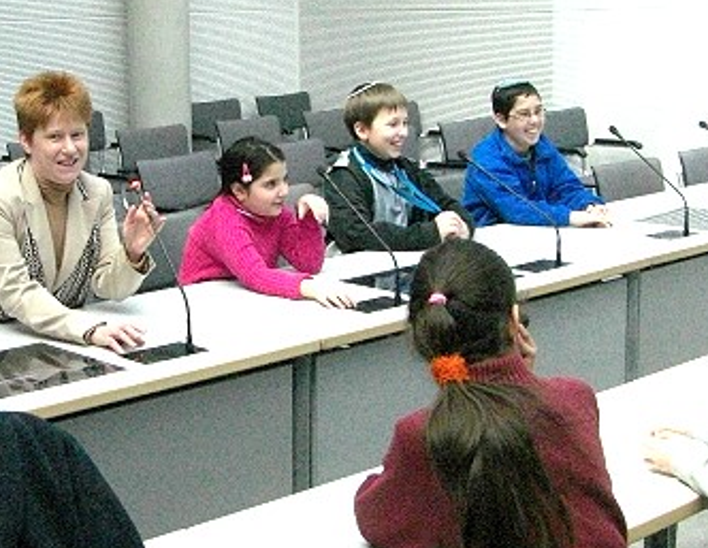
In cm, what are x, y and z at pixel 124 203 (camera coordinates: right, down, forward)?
(-83, -25, 531)

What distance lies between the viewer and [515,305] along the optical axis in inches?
89.7

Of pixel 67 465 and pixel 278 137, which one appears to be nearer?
pixel 67 465

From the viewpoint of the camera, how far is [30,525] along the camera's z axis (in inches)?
54.7

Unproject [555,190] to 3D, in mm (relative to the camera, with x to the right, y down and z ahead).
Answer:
(747, -309, 5569)

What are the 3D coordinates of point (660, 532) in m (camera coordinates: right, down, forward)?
(0.56, 0.48, 2.77)

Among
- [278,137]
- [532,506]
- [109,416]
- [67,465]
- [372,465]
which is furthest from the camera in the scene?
[278,137]

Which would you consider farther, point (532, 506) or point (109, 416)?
point (109, 416)

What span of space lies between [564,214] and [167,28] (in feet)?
11.5

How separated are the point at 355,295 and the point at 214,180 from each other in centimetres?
247

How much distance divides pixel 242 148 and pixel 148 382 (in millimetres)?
1043

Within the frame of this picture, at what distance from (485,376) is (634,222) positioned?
11.0 feet

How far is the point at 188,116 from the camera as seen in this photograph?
837 centimetres

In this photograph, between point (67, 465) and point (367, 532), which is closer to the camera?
point (67, 465)

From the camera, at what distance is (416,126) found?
28.2 feet

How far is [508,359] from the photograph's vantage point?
7.15ft

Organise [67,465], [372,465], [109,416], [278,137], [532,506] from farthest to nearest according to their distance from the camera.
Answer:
[278,137] > [372,465] > [109,416] > [532,506] > [67,465]

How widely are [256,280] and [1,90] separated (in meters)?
4.25

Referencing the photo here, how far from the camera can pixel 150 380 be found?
326 centimetres

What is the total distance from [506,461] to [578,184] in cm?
367

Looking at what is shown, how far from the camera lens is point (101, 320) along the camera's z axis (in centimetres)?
362

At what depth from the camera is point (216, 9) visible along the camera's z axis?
9.03 m

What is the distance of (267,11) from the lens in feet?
31.1
